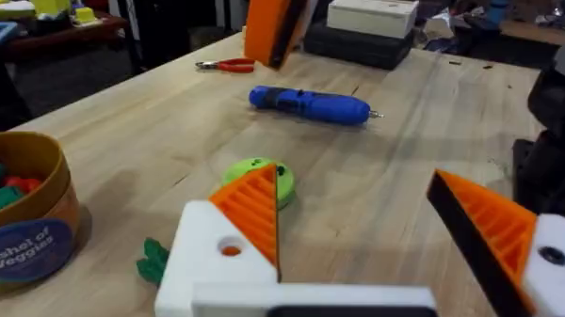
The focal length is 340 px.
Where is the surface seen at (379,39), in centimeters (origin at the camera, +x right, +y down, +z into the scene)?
(22.1, -27.4, 79.7)

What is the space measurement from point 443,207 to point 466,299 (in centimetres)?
19.6

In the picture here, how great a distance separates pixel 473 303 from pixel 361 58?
0.608 metres

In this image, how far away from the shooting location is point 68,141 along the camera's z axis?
51.2 cm

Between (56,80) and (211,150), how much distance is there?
10.100 ft

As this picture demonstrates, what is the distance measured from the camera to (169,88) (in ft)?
2.209

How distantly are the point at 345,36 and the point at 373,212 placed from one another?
53.6cm

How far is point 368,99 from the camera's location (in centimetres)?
66.5

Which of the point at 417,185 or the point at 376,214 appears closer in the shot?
the point at 376,214

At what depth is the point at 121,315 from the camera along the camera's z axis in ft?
0.964

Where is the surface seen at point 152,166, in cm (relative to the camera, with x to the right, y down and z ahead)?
(-18.0, 1.2, 46.7)

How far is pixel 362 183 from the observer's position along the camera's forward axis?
455 millimetres

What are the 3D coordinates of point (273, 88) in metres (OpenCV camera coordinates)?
(-0.016, -0.121, 0.599)

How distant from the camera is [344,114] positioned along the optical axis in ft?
1.810

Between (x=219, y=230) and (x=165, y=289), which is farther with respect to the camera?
(x=219, y=230)

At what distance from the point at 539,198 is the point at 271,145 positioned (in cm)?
35.0

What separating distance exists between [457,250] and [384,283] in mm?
97

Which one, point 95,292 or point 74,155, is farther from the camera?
point 74,155

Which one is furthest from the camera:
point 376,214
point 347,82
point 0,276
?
point 347,82

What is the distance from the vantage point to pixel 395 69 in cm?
79.8

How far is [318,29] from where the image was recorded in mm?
844

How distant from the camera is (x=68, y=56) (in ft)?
11.050

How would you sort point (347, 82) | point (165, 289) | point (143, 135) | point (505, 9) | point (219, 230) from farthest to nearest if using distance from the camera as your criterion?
point (505, 9), point (347, 82), point (143, 135), point (219, 230), point (165, 289)
